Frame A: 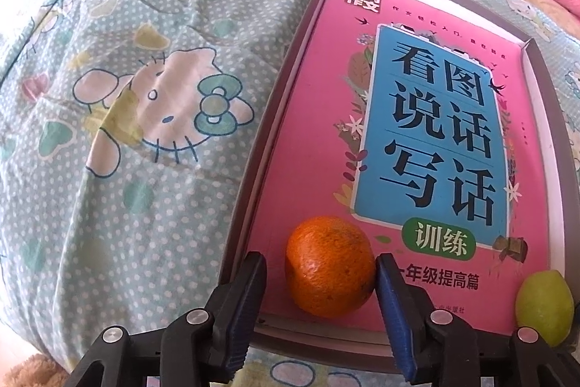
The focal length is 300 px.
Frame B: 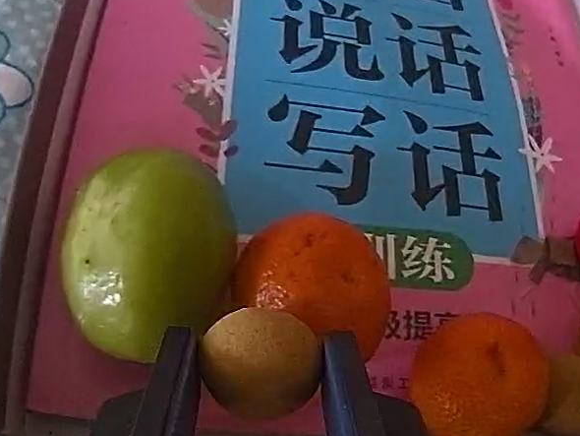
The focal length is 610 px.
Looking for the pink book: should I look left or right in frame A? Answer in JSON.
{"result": "right"}
